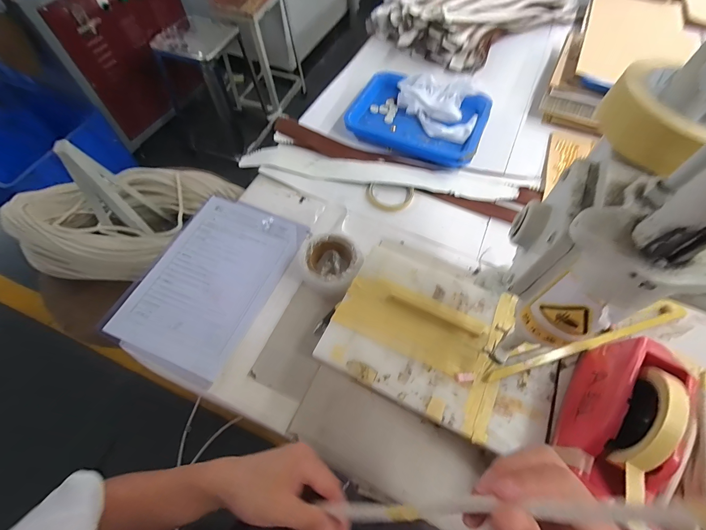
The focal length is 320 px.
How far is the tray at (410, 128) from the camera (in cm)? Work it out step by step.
Edge pixels: (354, 99), (481, 136)
Real span ~ 29.5 cm
Span in the image = sqrt((481 - 354)**2 + (136 - 99)**2) = 132 px
Depth = focal length * real span / span in the image = 320 * 29.5 / 132 = 71.5 cm
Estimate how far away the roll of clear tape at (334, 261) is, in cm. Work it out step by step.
Edge pixels: (331, 233), (331, 297)
Real span ~ 10.6 cm
Span in the image = 297 - 233 = 64 px
Depth = focal length * real span / span in the image = 320 * 10.6 / 64 = 53.0 cm
